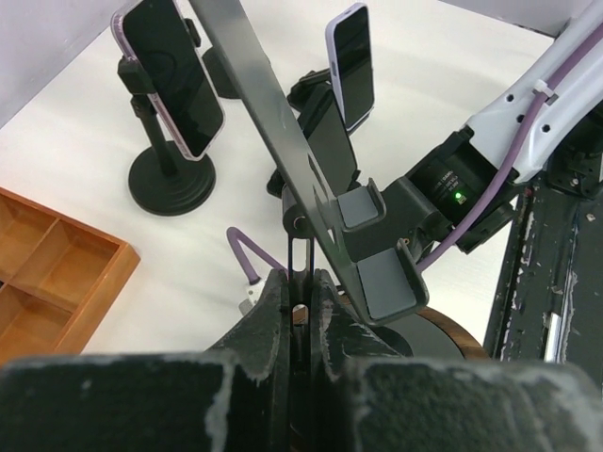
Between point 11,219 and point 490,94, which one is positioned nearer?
point 11,219

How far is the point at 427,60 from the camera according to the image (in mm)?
676

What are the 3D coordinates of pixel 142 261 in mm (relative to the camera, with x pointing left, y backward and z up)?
(191, -493, -43)

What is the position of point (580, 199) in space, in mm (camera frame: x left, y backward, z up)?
(-391, -559, 38)

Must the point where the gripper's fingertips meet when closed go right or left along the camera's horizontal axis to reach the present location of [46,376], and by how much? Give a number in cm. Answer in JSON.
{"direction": "left", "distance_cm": 2.2}

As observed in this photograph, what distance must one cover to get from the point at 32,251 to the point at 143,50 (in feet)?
0.849

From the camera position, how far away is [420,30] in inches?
27.98

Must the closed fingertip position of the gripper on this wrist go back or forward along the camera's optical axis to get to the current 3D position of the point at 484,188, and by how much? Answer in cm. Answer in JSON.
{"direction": "forward", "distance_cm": 15.9}

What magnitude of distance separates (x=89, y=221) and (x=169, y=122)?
0.218 metres

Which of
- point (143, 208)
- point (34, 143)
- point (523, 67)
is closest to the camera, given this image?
point (143, 208)

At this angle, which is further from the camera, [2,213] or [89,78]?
[89,78]

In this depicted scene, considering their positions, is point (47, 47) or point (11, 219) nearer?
point (11, 219)

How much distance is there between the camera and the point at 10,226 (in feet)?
1.643

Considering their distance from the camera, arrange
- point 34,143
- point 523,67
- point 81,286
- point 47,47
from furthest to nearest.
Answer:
point 523,67 > point 47,47 > point 34,143 > point 81,286

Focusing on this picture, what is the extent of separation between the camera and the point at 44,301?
448mm

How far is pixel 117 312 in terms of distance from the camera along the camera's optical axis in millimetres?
464

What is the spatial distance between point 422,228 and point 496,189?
0.217ft

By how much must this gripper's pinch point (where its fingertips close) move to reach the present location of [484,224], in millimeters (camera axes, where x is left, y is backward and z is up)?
(-146, -173, 20)

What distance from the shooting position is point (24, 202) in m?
0.471

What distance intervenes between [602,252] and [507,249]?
12.7 centimetres

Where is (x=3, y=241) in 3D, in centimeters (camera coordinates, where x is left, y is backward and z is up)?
(36.0, -49.3, -1.9)

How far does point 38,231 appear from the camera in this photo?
1.647ft

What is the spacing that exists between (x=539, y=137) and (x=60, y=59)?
673 millimetres

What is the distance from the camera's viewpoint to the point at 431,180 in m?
0.331

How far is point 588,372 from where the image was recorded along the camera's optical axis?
0.451 m

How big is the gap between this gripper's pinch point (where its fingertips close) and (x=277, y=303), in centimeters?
4.3

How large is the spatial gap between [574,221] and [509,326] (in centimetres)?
18.8
